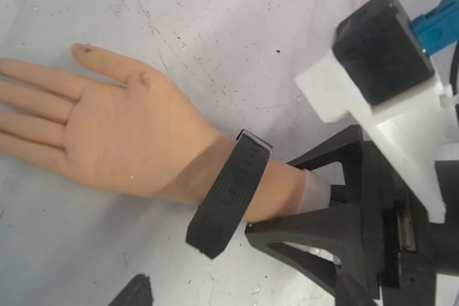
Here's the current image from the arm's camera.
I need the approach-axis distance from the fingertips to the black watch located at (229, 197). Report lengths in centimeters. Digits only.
6.3
